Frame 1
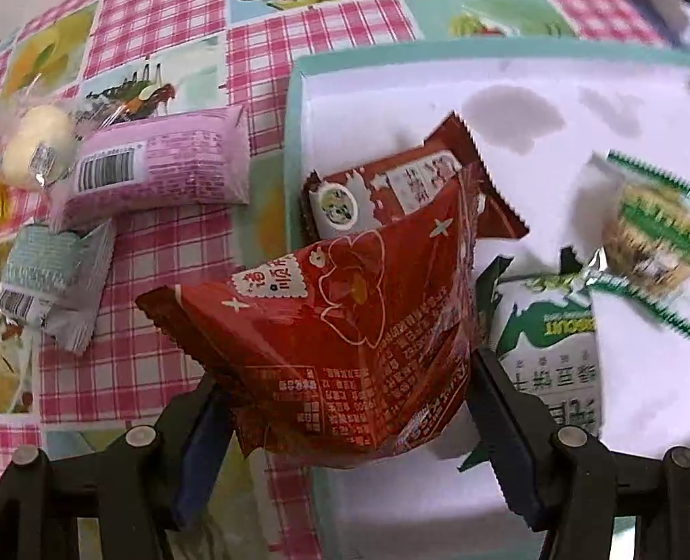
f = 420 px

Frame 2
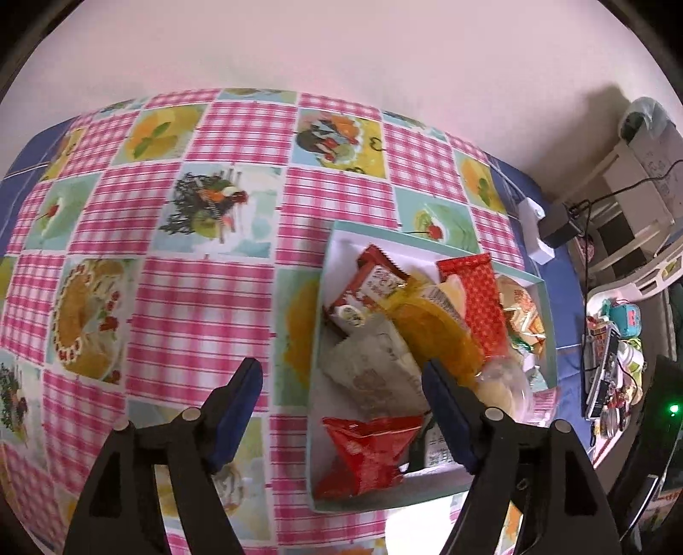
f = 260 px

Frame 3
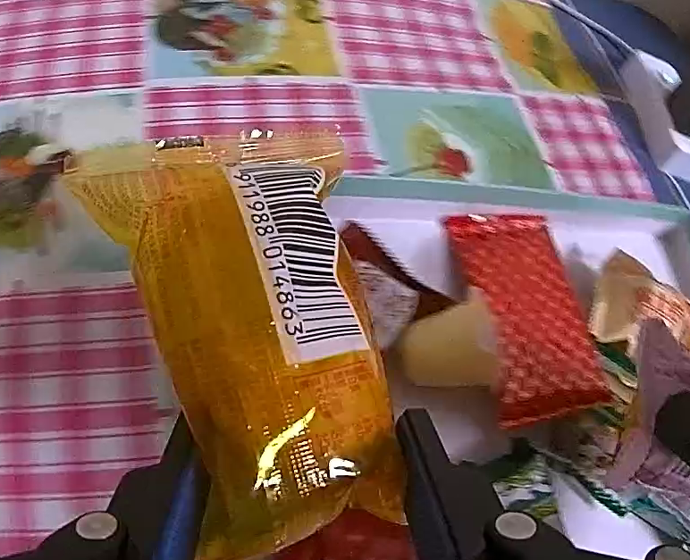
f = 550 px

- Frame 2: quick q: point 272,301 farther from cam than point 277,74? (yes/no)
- no
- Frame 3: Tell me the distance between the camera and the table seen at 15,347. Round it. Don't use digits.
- twenty centimetres
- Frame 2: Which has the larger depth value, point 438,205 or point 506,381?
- point 438,205
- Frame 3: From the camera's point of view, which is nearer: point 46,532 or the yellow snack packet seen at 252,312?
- the yellow snack packet seen at 252,312
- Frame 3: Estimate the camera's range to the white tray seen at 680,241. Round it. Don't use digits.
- thirty-two centimetres
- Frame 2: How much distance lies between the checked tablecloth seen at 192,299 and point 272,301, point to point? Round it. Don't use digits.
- seven centimetres
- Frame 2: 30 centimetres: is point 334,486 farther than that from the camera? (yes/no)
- no
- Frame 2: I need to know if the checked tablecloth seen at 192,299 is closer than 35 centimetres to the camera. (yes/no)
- yes
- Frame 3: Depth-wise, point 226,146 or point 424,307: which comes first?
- point 226,146
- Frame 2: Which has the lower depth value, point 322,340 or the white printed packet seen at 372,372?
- the white printed packet seen at 372,372
